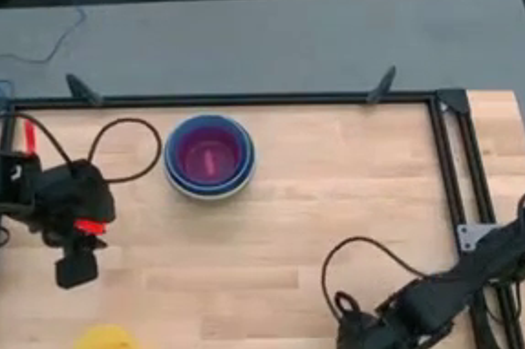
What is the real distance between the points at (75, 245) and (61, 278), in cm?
5.3
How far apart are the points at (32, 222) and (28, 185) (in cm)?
6.9
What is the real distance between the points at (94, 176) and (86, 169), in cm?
1.6
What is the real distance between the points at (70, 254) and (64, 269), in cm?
2.1
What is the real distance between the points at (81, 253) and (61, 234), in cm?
3.9
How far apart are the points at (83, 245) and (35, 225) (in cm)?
8.0
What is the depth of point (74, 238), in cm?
84.0
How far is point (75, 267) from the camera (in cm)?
80.8
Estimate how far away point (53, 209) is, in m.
0.744
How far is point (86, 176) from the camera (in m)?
0.742
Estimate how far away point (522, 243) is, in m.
0.680
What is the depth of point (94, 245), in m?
0.849
